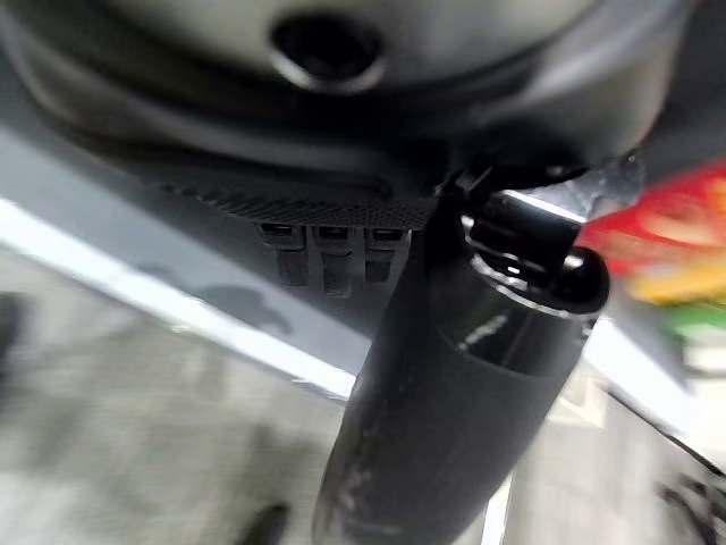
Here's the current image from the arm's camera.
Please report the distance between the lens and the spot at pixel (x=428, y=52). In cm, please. About 4.3cm.
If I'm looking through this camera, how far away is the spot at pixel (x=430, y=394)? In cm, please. Approximately 7.0cm.
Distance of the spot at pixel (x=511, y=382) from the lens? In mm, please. The camera is 63mm from the spot at pixel (x=511, y=382).
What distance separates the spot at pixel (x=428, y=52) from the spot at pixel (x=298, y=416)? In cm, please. My estimate is 67.8cm.
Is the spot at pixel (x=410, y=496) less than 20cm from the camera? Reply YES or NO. YES.
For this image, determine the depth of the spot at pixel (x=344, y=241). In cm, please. Looks like 11.9cm.
